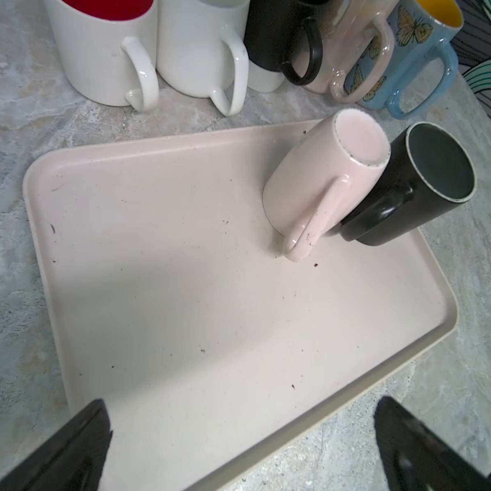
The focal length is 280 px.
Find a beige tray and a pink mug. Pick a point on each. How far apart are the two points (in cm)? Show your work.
Beige tray: pixel (223, 343), depth ≈ 22.9 cm
Pink mug: pixel (332, 167), depth ≈ 20.5 cm
Gap across the image ≈ 15.3 cm
Depth gap = 22.9 − 20.5 = 2.4 cm
Distance = √(gap across the image² + depth gap²) = √(15.3² + 2.4²) = 15.5 cm
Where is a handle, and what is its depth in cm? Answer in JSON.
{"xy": [144, 97], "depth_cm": 23.3}
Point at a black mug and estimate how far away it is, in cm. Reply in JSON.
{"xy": [424, 185], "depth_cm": 22.5}
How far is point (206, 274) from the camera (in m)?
0.244
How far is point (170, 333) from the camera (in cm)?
21.9
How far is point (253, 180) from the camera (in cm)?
29.2
